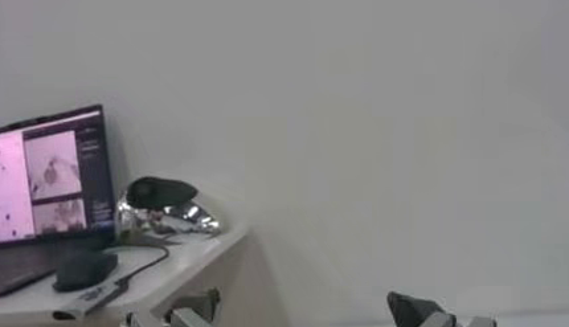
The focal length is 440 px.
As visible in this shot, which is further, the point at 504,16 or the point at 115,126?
the point at 115,126

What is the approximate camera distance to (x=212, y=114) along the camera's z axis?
2.613 ft

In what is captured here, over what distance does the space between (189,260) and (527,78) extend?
0.56m

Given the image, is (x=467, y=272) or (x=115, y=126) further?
(x=115, y=126)

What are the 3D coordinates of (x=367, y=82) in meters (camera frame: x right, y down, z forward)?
(0.134, -0.130, 0.715)

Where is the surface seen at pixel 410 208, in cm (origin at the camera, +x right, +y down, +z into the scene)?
(20.7, 7.4, 70.8)

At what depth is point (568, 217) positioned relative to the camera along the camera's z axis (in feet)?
2.11

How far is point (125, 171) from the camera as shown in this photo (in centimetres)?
85.8

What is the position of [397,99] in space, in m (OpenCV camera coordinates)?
(0.181, -0.101, 0.703)

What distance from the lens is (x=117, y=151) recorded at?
2.819 feet

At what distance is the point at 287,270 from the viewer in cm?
77.7

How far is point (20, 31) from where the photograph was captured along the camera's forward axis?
900 millimetres

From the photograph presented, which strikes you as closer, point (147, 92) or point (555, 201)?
point (555, 201)

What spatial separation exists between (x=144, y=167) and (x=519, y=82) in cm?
66.2

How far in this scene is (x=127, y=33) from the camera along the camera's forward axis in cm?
83.2

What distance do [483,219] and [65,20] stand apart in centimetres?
84.8

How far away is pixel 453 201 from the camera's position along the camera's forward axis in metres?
0.69

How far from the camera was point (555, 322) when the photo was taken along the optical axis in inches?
24.42

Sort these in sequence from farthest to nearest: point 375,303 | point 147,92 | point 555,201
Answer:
1. point 147,92
2. point 375,303
3. point 555,201

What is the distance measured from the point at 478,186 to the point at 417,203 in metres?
0.10

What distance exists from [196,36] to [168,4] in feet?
0.26

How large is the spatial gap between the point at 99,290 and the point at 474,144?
56.5 cm

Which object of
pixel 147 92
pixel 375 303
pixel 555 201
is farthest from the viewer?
pixel 147 92
